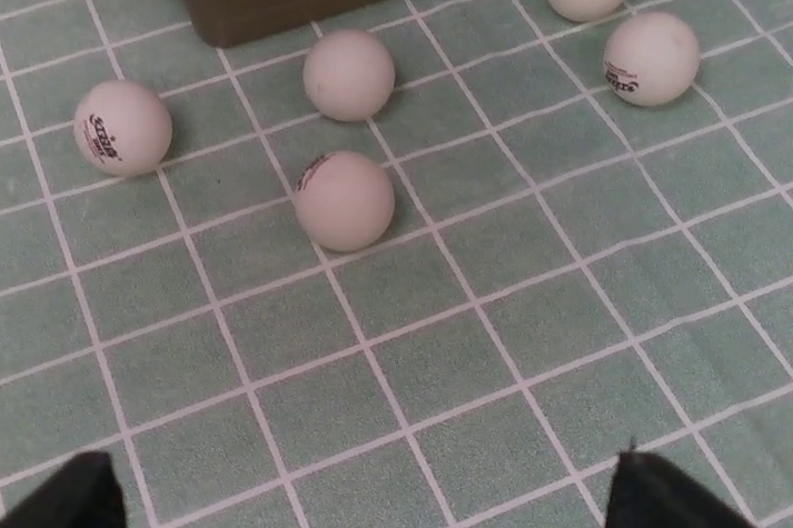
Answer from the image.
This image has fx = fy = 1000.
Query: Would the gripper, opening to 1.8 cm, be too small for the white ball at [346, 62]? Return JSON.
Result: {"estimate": true}
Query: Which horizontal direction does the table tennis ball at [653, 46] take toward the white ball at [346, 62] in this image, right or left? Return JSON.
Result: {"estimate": "left"}
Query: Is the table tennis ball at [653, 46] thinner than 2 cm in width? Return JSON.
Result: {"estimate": false}
